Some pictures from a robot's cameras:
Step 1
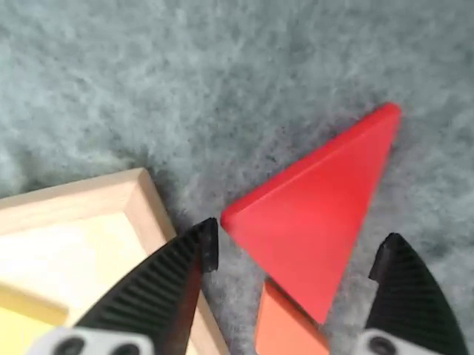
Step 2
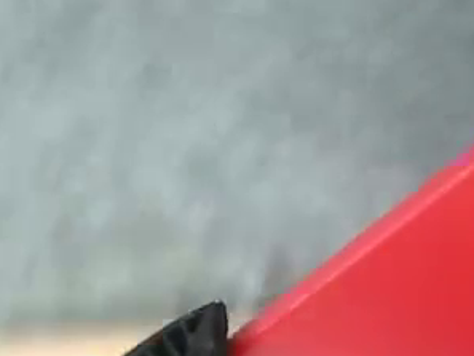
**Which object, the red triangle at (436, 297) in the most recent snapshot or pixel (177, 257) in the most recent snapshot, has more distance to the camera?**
Pixel (177, 257) in the most recent snapshot

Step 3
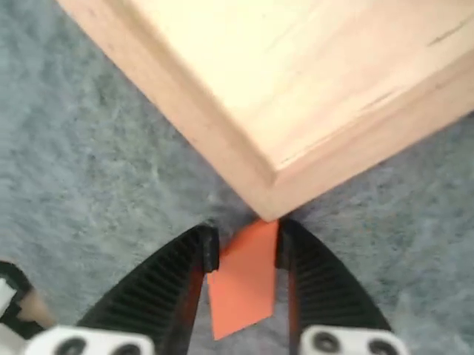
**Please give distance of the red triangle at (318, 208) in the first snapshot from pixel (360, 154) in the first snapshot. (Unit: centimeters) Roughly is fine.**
2 cm

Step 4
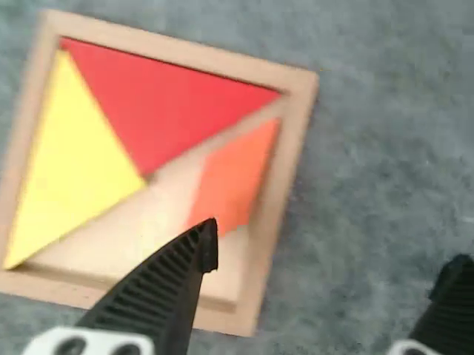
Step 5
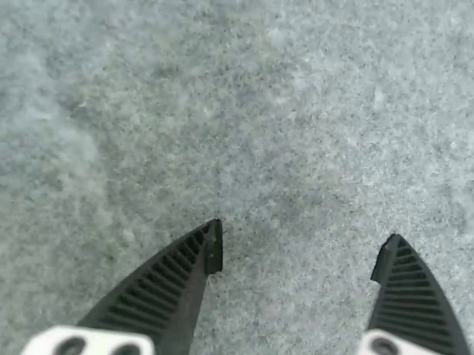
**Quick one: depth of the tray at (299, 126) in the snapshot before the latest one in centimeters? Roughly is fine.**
15 cm

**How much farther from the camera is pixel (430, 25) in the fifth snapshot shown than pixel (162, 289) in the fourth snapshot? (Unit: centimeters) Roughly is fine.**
9 cm

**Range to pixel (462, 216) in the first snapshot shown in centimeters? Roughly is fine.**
12 cm

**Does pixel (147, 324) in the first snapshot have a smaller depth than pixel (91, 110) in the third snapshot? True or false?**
True

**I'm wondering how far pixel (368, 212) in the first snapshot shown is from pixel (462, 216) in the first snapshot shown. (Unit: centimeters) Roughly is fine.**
3 cm

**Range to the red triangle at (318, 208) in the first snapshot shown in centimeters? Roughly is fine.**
11 cm

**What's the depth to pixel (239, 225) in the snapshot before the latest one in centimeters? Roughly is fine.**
15 cm

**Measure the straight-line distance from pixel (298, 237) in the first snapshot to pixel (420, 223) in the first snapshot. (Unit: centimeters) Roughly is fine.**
5 cm

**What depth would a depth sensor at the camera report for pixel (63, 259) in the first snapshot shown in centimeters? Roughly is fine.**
13 cm

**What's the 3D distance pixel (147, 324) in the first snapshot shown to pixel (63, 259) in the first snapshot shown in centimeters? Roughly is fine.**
7 cm

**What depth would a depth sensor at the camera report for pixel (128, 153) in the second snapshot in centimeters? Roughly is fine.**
19 cm

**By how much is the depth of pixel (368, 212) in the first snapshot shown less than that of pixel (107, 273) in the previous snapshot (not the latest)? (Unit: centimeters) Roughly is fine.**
3 cm

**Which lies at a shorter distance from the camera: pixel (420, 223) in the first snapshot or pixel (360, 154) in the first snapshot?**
Pixel (360, 154) in the first snapshot

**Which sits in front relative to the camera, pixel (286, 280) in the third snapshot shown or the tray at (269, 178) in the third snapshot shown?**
The tray at (269, 178) in the third snapshot shown

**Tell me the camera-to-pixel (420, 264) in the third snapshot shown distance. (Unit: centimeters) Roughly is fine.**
12 cm

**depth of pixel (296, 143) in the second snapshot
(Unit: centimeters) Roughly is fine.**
18 cm

